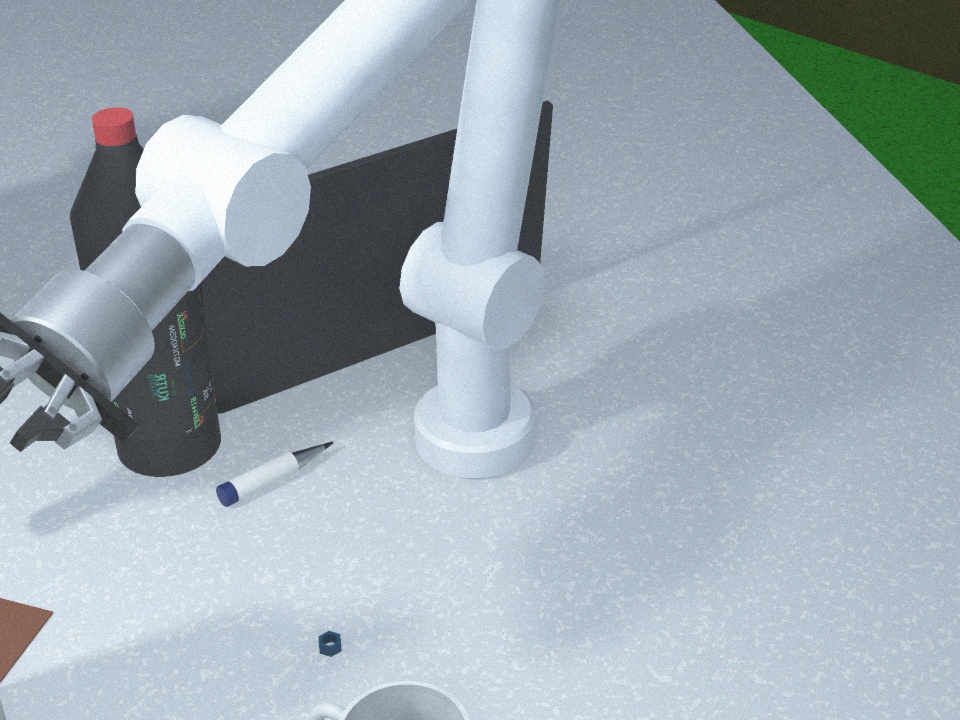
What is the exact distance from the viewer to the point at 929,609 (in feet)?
3.767

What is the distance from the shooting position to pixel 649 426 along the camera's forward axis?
1.324 metres

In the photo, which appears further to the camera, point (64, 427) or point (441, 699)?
point (441, 699)

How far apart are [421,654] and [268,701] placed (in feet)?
0.377

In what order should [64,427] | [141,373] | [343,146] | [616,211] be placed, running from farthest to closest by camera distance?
[343,146]
[616,211]
[141,373]
[64,427]

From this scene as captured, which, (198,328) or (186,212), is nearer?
(186,212)

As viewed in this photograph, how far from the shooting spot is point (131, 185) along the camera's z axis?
1.136 metres

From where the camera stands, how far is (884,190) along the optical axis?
1.634 metres

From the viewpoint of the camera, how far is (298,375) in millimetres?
1367

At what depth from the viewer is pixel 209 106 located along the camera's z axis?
1807 millimetres

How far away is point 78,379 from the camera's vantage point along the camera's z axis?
900mm

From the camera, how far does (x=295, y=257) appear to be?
128.2cm

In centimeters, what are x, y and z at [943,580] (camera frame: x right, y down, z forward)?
(35.3, 16.8, 117.2)

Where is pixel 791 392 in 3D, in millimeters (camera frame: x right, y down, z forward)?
(275, 29, 1360)

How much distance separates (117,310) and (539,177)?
56.9 centimetres

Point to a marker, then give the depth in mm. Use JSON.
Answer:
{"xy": [266, 474], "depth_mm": 1256}

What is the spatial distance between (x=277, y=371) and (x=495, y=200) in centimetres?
30.2

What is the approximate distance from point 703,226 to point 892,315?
227 millimetres
